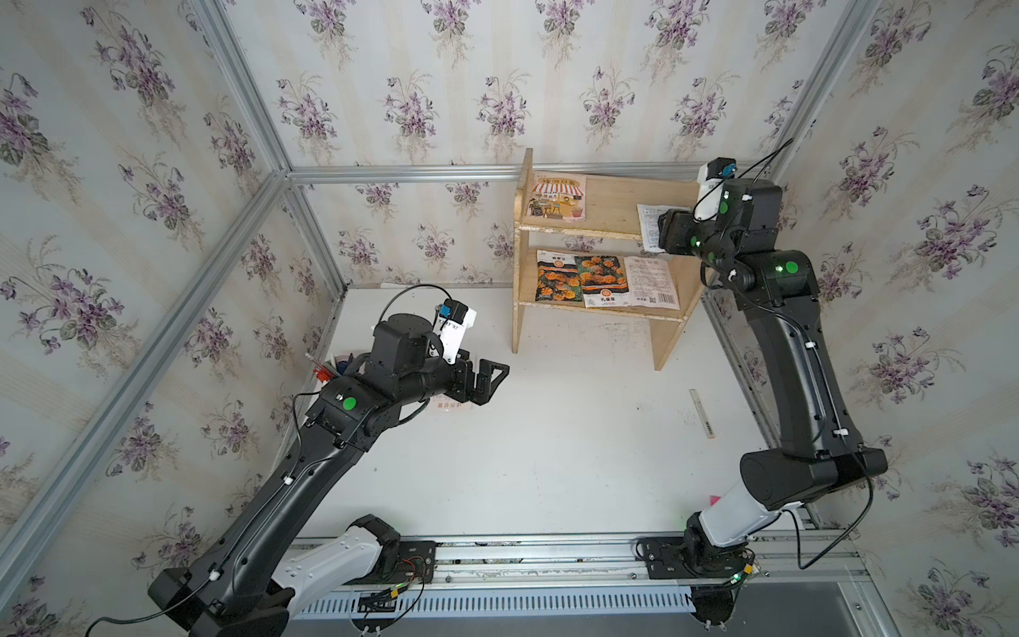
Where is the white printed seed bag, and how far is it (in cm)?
(650, 284), 93.1 cm
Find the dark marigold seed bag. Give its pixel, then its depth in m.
(559, 277), 0.942 m
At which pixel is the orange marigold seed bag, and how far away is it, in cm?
(603, 280), 94.6 cm
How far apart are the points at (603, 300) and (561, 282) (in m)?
0.109
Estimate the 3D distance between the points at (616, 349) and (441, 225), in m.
0.609
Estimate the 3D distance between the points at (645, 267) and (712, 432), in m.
0.426
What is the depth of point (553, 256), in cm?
99.1
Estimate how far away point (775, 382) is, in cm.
46.6
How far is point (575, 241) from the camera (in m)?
1.168
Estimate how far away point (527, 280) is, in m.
0.957
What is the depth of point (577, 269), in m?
0.964
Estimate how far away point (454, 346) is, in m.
0.583
